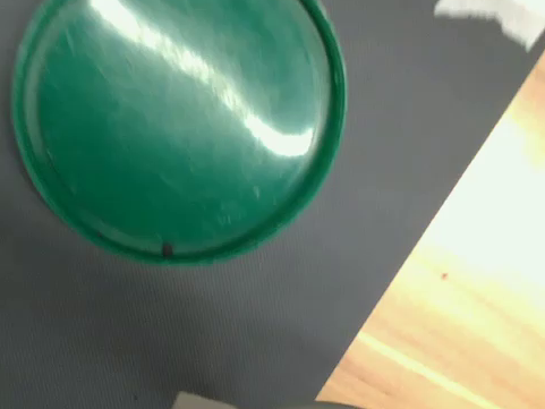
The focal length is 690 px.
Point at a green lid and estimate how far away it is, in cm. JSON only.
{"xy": [178, 103], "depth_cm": 18.7}
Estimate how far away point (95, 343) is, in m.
0.201
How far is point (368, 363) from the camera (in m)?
0.210
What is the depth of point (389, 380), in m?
0.211
